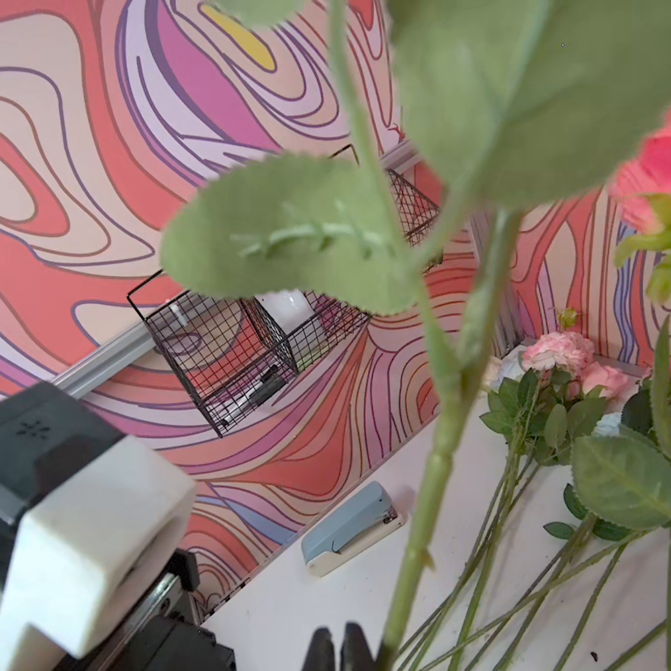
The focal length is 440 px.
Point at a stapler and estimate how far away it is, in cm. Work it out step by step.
Position in the image: (363, 519)
Opposite edges: (305, 560), (391, 500)
Apparent size = sqrt((391 - 305)**2 + (560 - 500)**2) = 105 px
Actual size ~ 14.3 cm
Depth = focal length * actual size / apparent size = 440 * 14.3 / 105 = 59.9 cm
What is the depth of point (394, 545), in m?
0.617
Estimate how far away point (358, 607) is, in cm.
57.0
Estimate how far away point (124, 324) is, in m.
0.563
